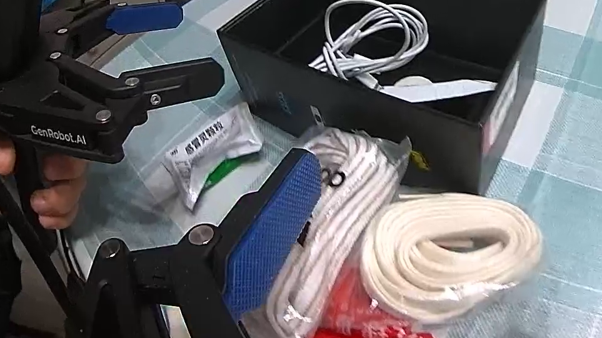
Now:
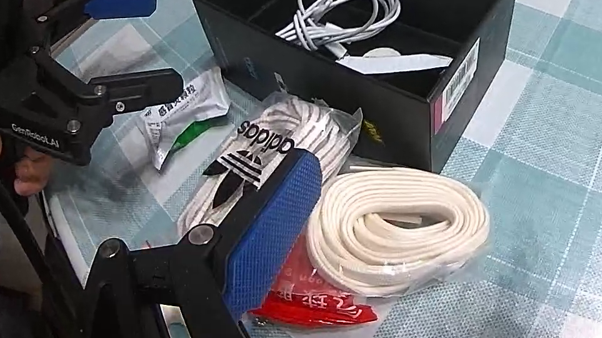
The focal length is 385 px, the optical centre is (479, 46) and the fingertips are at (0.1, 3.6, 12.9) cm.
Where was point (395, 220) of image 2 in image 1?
[449, 245]
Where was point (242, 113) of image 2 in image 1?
[275, 149]
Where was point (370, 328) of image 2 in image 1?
out of view
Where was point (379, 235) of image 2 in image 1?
[435, 261]
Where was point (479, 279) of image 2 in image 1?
[534, 297]
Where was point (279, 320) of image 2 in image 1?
out of view
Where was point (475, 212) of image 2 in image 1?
[528, 232]
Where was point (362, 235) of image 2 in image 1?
[419, 262]
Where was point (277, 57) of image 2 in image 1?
[311, 89]
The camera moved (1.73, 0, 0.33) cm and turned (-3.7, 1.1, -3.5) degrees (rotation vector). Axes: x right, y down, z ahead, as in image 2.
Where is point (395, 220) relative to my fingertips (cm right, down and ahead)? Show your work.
In image 1: (449, 245)
Lens distortion: too large to triangulate
Depth by eye ≈ 17.3 cm
Right of the camera ≈ -4.1 cm
Down from the camera ≈ 8.6 cm
Offset = (right, down, depth) − fingertips = (-4.1, 8.6, 17.3) − (0.1, 3.6, 12.9) = (-4.2, 5.0, 4.4) cm
Between the fingers? no
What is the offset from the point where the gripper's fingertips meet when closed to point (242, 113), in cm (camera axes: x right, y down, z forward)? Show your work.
In image 1: (275, 149)
Lens distortion: too large to triangulate
Depth by eye ≈ 23.1 cm
Right of the camera ≈ -16.7 cm
Down from the camera ≈ 4.7 cm
Offset = (right, down, depth) − fingertips = (-16.7, 4.7, 23.1) − (0.1, 3.6, 12.9) = (-16.8, 1.1, 10.2) cm
Between the fingers? no
